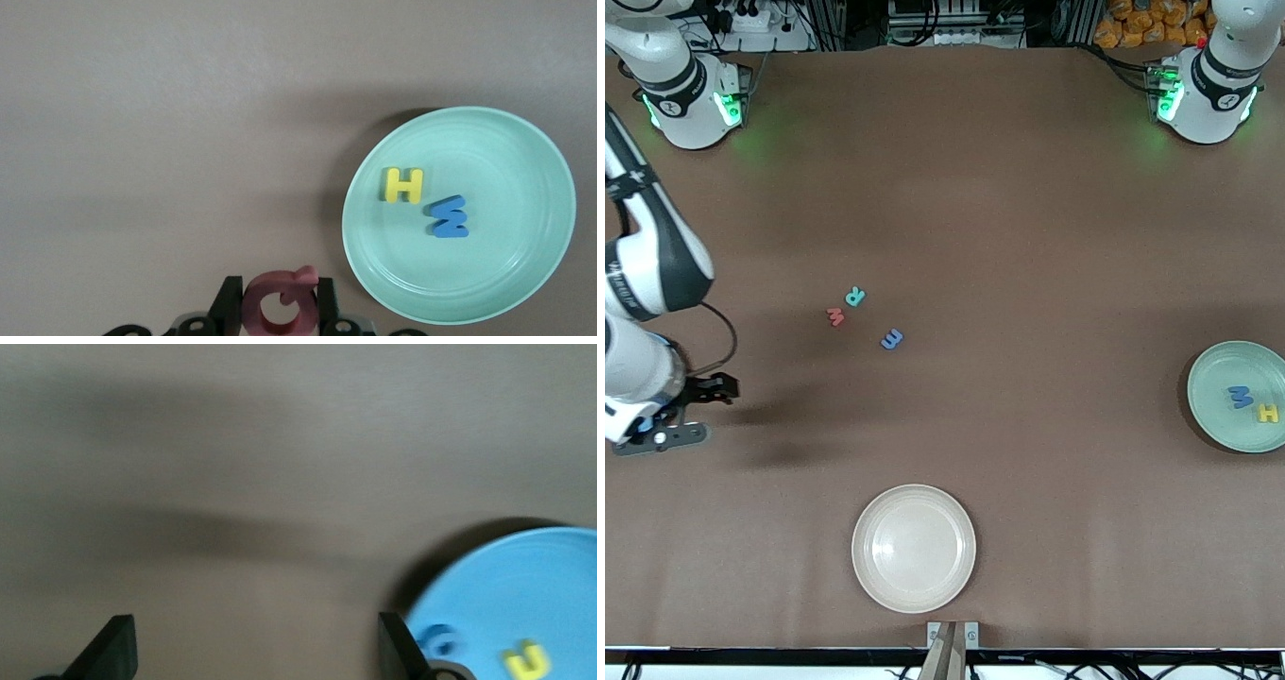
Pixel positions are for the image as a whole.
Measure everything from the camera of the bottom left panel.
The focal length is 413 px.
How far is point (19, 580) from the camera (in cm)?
26.1
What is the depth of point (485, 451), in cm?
26.1
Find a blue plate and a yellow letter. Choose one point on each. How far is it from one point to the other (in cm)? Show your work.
Blue plate: pixel (569, 583), depth ≈ 27.4 cm
Yellow letter: pixel (525, 662), depth ≈ 28.0 cm
Gap in the image plane ≈ 6.2 cm
Depth gap = 28.0 − 27.4 = 0.6 cm
Distance = √(gap in the image plane² + depth gap²) = √(6.2² + 0.6²) = 6.2 cm
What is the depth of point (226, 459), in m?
0.254
